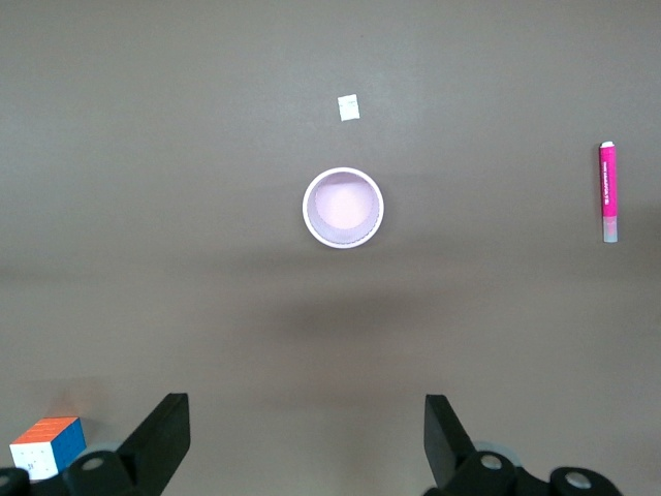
Along the tool axis, the pink cup seen at (343, 209) sits beyond the tool tip by 382 mm.
In the left-right direction, the pink cup seen at (343, 209) is displaced from the claw by 23 mm right.
In the wrist camera frame, the gripper points at the pink cup seen at (343, 209) by going up.
